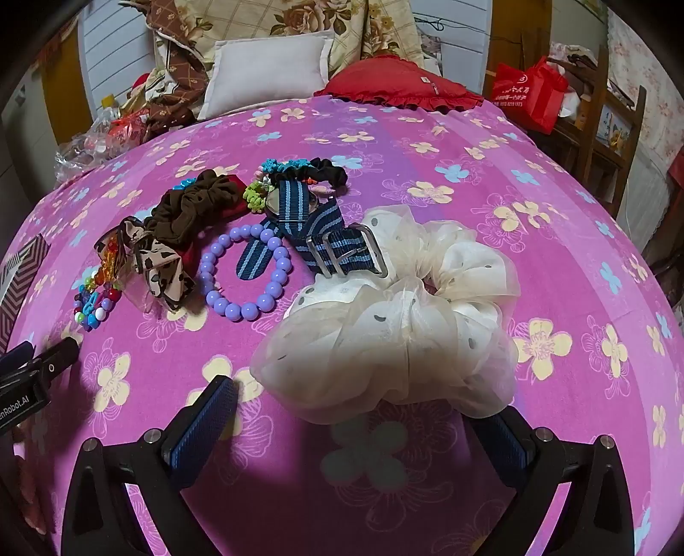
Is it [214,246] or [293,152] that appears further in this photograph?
[293,152]

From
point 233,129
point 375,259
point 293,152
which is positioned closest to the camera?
point 375,259

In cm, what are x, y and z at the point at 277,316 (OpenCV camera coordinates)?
(-3.6, 0.7, 13.7)

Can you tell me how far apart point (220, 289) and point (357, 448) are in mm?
117

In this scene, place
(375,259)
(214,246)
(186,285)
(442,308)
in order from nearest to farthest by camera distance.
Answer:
(442,308) < (375,259) < (186,285) < (214,246)

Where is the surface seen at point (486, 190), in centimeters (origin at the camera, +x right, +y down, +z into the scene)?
(14.2, -11.1, 21.7)

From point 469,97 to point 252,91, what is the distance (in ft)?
1.97

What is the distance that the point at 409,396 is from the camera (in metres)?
0.09

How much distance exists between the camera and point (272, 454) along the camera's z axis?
0.10 m

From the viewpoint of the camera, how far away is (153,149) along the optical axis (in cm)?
37.7

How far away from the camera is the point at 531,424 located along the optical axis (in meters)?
0.10

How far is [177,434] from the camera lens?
0.212ft

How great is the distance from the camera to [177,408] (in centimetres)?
10.5

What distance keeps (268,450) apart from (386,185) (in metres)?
0.22

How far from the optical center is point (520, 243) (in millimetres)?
172

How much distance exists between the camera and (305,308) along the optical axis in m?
0.10

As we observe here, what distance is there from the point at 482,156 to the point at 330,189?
0.762 ft

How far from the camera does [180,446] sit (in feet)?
0.20

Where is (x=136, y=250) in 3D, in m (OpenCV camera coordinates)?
(-0.112, -0.028, 0.107)

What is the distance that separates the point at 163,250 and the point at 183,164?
271 mm

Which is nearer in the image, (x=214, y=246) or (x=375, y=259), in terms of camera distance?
(x=375, y=259)

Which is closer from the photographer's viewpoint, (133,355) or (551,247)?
(133,355)
